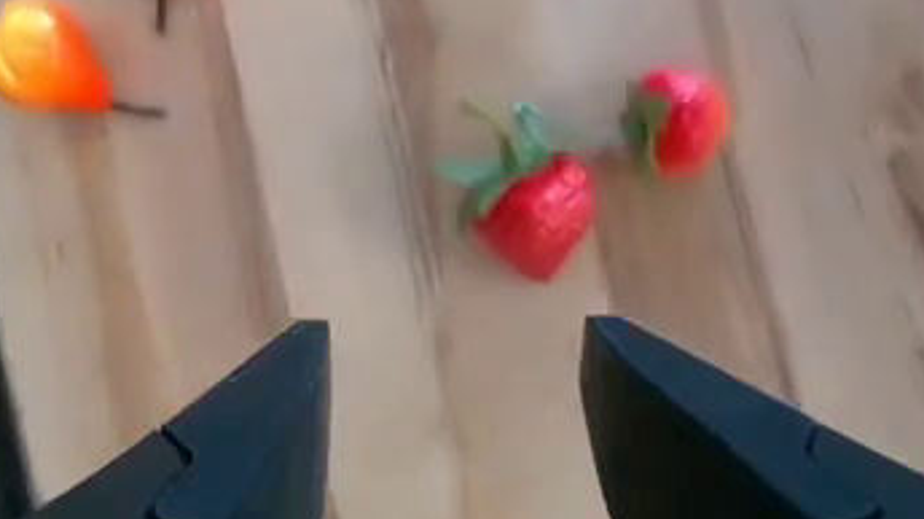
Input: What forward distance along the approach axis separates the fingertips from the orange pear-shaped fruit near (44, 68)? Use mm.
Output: I'd say 132 mm.
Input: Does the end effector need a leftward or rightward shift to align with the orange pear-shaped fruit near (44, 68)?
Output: Left!
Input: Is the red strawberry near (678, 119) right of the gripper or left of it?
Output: I'm going with right.
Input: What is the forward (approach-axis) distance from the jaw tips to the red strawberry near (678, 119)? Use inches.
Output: That'd be 4.2 in.
